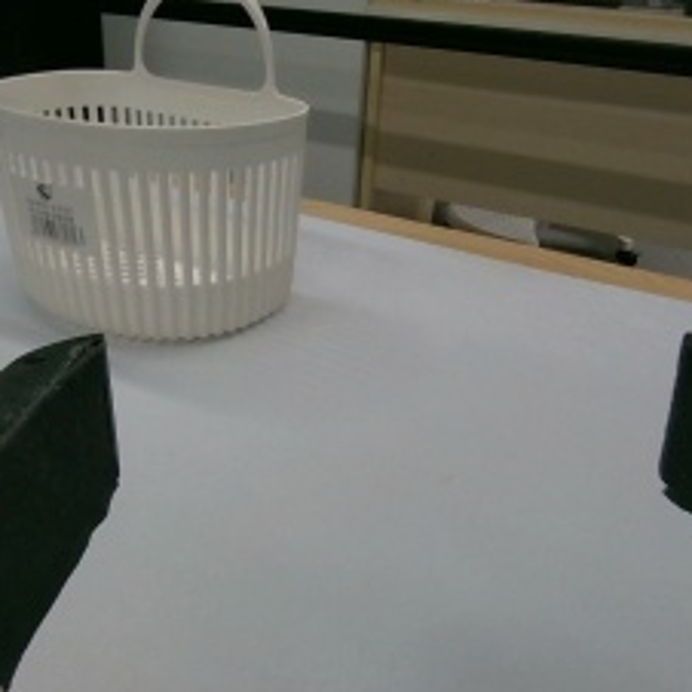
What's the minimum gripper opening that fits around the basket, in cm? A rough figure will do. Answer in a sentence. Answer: The breadth of the basket is about 15 cm.
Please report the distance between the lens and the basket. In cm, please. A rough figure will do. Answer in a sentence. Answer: In camera coordinates, the basket has a depth of 26 cm.
